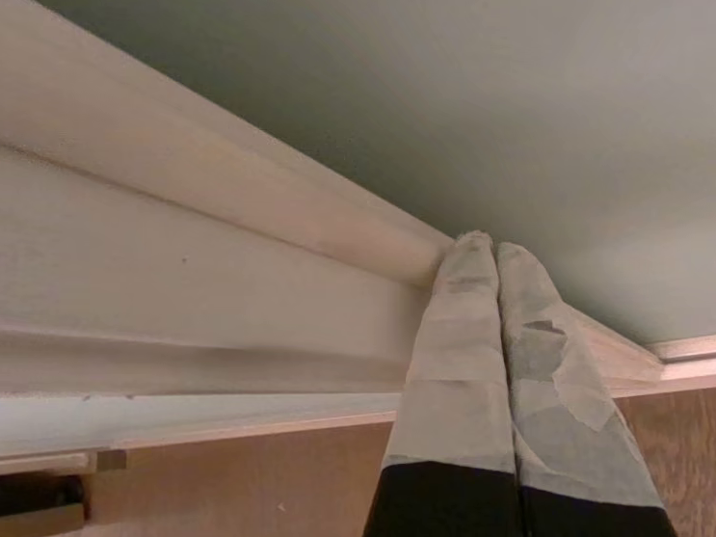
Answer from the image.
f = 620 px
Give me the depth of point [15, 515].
about 41.9 inches
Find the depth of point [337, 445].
about 35.4 inches
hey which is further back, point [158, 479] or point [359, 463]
point [158, 479]
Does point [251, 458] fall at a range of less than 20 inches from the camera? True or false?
false
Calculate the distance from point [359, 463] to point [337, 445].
about 1.7 inches
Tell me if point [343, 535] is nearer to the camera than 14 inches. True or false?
false
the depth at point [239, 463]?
about 38.5 inches
